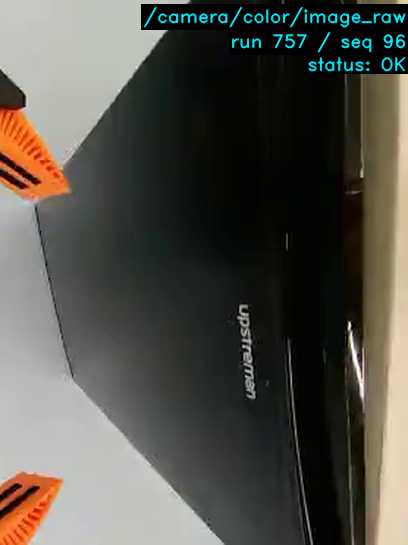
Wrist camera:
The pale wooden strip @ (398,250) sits 24.2 centimetres from the camera.
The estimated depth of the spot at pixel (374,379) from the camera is 24.6 centimetres.
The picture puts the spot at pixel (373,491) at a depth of 24.7 centimetres.
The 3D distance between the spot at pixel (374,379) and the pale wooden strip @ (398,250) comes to 8.2 centimetres.
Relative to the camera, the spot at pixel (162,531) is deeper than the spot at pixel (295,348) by 80.9 centimetres.
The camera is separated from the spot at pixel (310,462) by 24.5 centimetres.
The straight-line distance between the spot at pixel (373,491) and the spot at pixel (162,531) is 110.5 centimetres.
